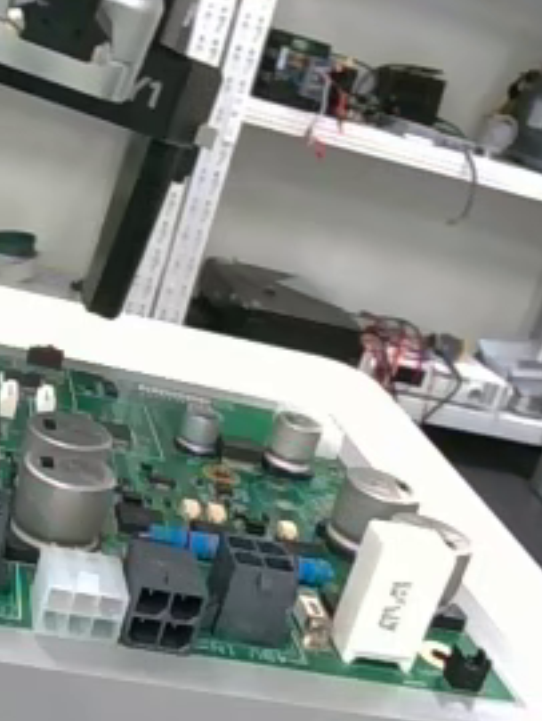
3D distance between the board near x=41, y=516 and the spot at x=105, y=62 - 0.3 feet
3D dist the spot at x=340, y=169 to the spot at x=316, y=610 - 9.4 feet
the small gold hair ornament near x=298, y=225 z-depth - not in view
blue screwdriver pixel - not in frame
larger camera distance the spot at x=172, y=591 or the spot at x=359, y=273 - the spot at x=359, y=273
